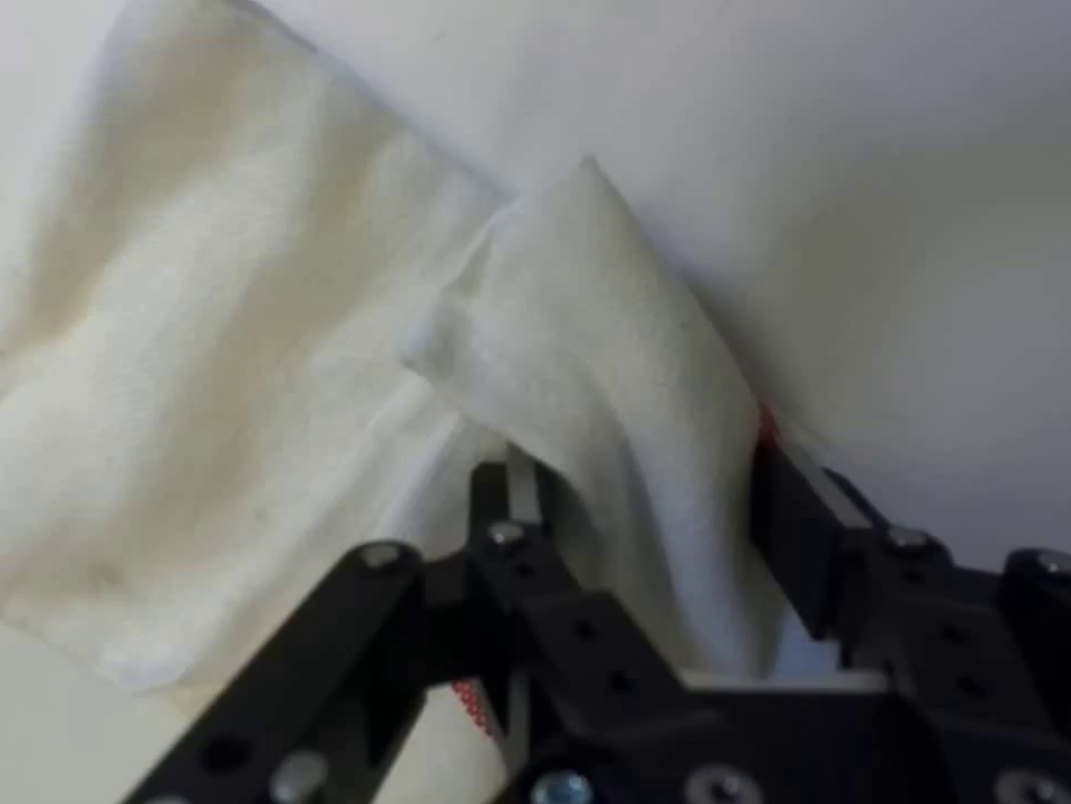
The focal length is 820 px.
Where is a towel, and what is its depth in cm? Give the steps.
Location: (281, 322)
Opposite edges: (4, 262), (778, 618)
Size in pixels = sqrt((778 - 4)^2 + (618 - 262)^2) = 852 px
Real size: about 18.1 cm
Depth = focal length * real size / size in pixels = 820 * 18.1 / 852 = 17.4 cm
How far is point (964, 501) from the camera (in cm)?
17.5
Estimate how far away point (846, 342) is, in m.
0.170
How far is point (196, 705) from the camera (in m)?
0.205
